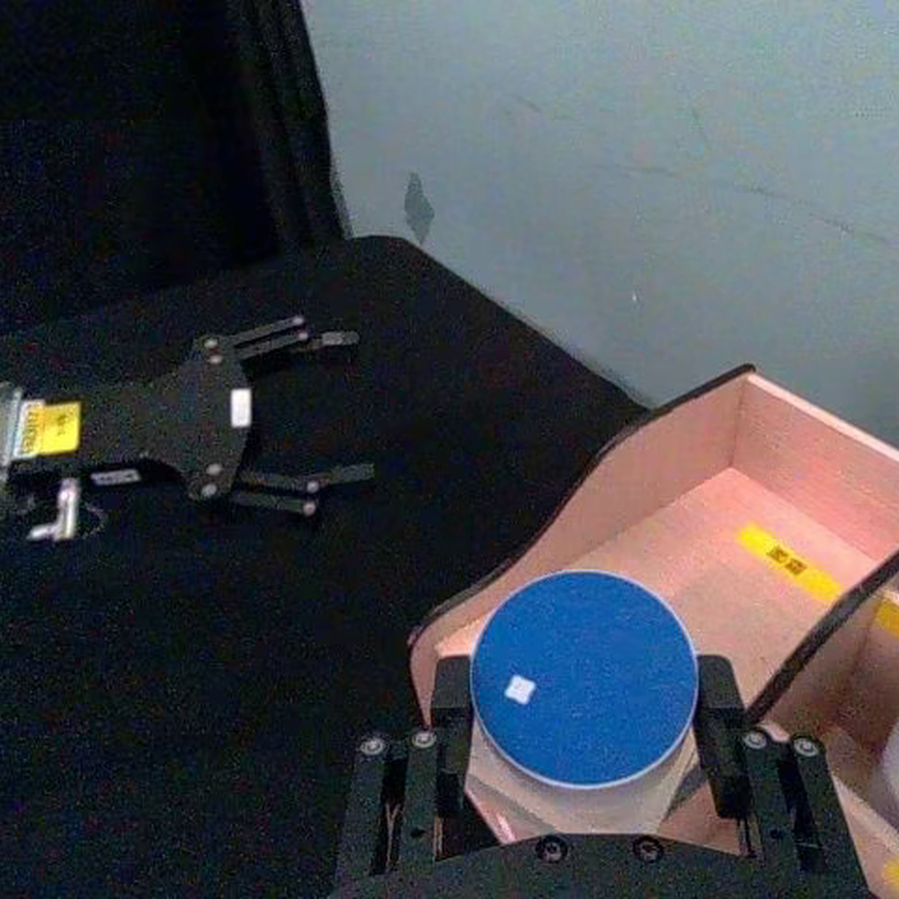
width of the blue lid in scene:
1.8 in
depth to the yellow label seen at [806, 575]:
12.2 in
